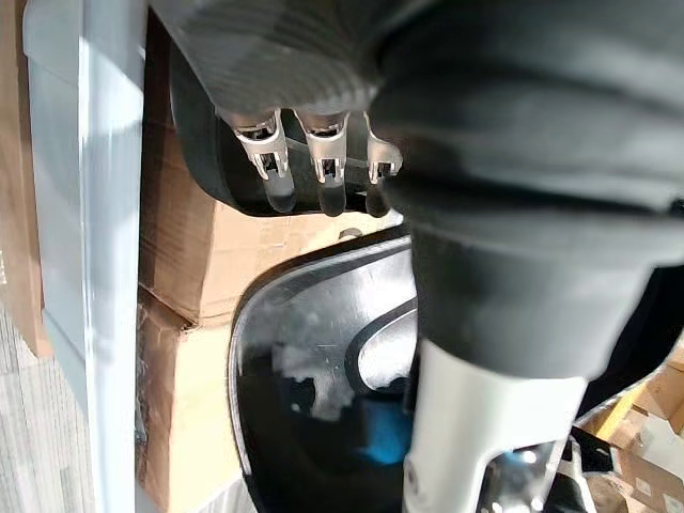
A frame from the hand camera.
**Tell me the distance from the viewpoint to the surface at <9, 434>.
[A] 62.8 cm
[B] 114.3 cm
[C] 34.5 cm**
A

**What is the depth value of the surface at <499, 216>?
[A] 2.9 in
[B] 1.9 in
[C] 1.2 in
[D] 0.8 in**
B

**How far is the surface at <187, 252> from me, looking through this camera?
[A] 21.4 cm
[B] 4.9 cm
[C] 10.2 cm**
A

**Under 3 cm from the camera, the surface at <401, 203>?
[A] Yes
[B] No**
B

